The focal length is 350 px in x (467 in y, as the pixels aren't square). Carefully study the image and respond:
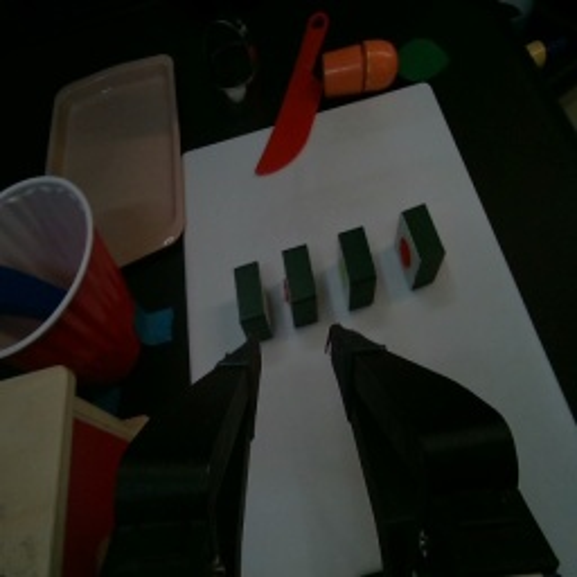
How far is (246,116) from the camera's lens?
12.91 inches

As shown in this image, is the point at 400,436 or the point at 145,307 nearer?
the point at 400,436

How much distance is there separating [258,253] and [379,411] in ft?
0.616

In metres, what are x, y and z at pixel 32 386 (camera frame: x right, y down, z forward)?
(-0.117, 0.033, 0.156)

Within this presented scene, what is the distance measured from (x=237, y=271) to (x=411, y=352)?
0.399ft

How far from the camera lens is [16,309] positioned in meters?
0.196

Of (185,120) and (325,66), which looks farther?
(185,120)

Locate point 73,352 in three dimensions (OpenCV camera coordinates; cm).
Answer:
(-12.0, 2.6, 19.1)

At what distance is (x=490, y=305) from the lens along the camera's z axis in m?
0.233

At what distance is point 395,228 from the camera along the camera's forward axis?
263 millimetres

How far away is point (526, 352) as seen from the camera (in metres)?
0.219

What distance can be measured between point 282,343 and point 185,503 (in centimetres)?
17.5

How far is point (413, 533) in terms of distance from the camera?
0.081 meters

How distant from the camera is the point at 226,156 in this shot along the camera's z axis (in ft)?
1.020

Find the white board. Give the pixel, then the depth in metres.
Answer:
(463, 373), 0.220 metres

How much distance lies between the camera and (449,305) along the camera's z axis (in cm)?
23.7

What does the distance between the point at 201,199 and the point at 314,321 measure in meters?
0.131

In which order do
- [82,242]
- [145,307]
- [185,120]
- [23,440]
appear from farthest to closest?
1. [185,120]
2. [145,307]
3. [82,242]
4. [23,440]
